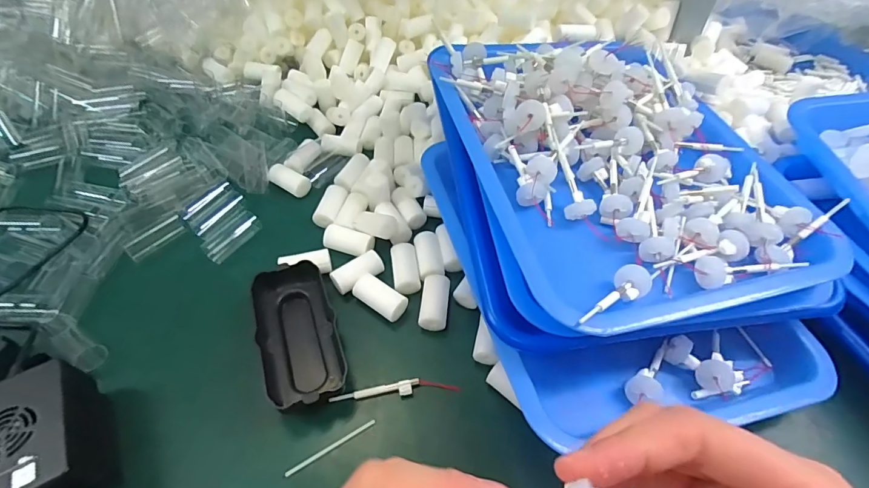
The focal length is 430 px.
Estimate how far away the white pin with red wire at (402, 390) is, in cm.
29.4
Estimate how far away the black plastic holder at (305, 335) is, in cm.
31.1
